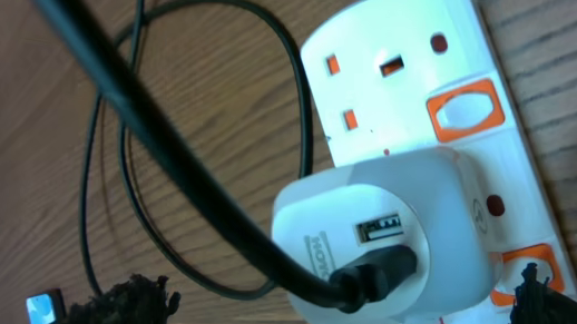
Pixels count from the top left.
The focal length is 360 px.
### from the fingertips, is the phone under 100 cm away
yes

